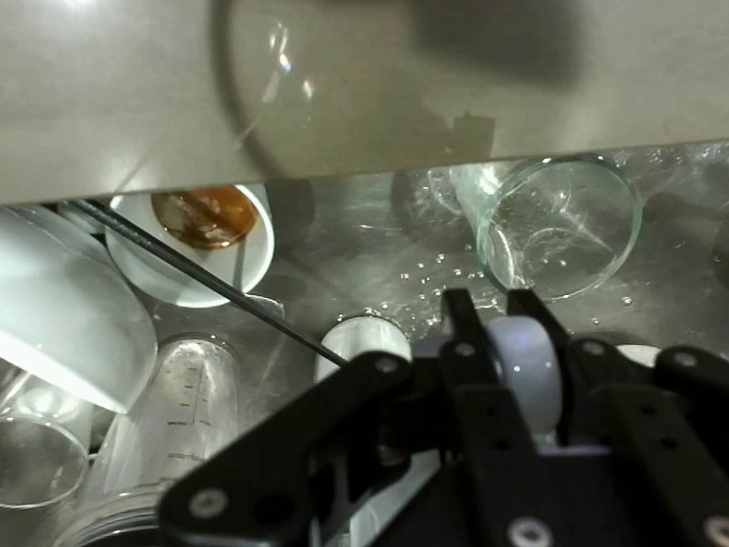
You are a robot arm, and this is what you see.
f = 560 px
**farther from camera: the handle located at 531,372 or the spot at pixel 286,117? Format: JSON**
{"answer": "spot at pixel 286,117"}

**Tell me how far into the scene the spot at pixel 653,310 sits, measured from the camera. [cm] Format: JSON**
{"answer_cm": 46.1}

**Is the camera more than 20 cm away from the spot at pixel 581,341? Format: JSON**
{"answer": false}

